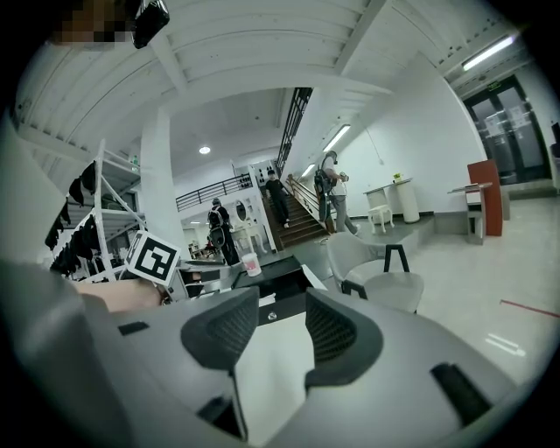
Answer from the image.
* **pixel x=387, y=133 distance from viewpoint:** 2.02 meters
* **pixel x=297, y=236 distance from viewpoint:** 3.49 meters
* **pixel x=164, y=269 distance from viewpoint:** 0.15 meters
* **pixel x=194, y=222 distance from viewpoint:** 6.40 meters
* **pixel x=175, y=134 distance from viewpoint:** 4.47 meters
